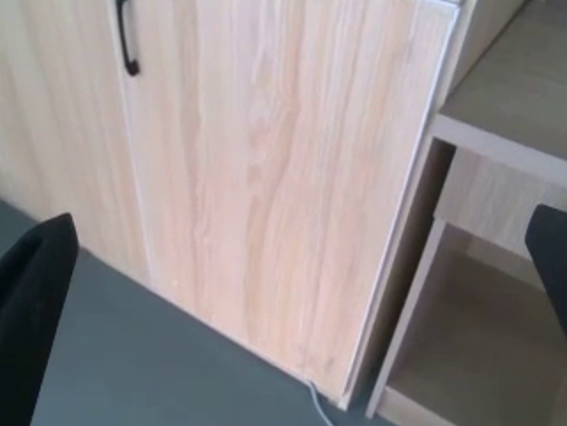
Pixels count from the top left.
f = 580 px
What's the distance between the surface at (421,29) and the grey floor at (175,421)? Answer: Roughly 30.2 inches
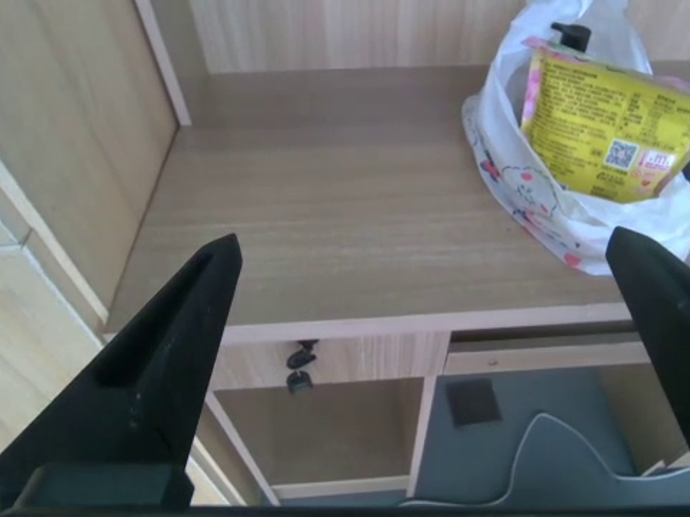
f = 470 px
What's the distance between the key at (298,362) and the bag at (549,216)? Answer: Roughly 10.4 inches
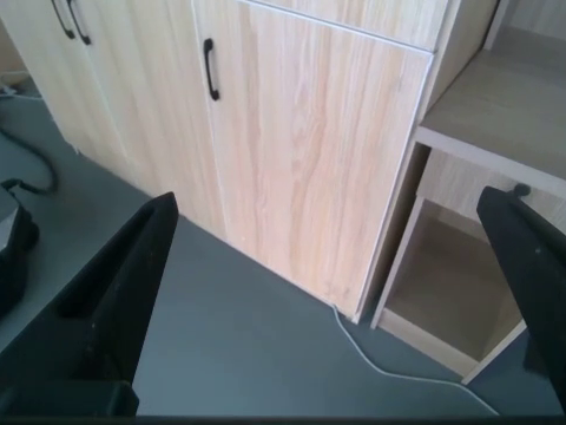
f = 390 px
What's the distance between the grey floor at (243,353) and the surface at (15,30)? Answer: Roughly 42.0 inches
